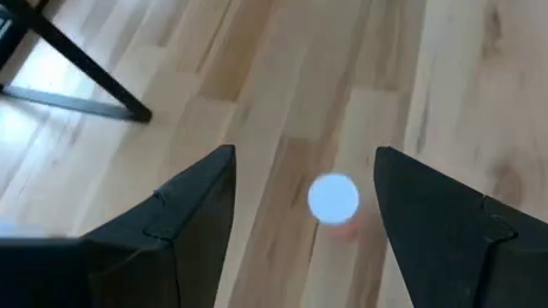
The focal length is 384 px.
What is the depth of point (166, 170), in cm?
29.8
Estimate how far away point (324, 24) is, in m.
0.331
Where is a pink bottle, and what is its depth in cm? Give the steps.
Position in the image: (333, 201)
Opposite edges: (308, 206), (359, 206)
Apparent span = 359 - 308 = 51 px
Actual span: about 2.6 cm
Depth = focal length * actual span / apparent span = 384 * 2.6 / 51 = 19.6 cm
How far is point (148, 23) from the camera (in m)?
0.383
